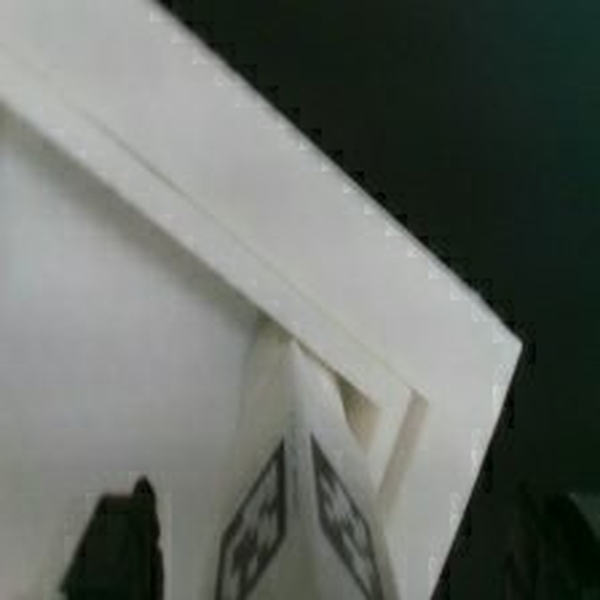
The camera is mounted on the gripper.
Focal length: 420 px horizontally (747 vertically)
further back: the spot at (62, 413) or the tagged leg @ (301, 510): the spot at (62, 413)
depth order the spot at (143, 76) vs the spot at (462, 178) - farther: the spot at (462, 178)
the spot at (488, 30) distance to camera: 13.1 centimetres
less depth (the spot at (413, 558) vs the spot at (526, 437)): the spot at (413, 558)
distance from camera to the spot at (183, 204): 10.6 centimetres
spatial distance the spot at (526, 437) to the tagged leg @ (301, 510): 11.5 centimetres
